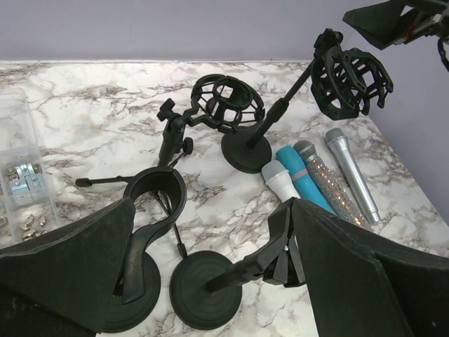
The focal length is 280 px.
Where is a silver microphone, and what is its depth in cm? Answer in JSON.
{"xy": [337, 142], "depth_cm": 64.8}
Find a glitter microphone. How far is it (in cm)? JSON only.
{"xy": [323, 177], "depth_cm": 56.6}
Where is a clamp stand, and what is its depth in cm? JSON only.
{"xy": [206, 282], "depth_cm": 40.1}
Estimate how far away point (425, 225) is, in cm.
66.8
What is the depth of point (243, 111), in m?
0.372
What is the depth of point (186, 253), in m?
0.419
